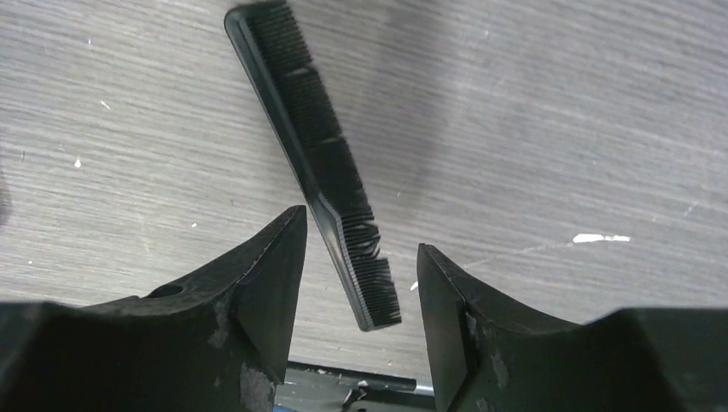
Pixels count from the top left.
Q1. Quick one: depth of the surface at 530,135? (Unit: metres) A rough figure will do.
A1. 0.14 m.

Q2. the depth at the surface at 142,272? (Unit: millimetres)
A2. 189 mm.

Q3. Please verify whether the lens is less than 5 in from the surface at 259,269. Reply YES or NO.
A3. YES.

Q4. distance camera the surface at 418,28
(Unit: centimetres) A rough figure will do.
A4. 12 cm.

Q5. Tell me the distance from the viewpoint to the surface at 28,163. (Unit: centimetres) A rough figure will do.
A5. 15 cm.

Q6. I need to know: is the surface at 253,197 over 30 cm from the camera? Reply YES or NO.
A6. NO.

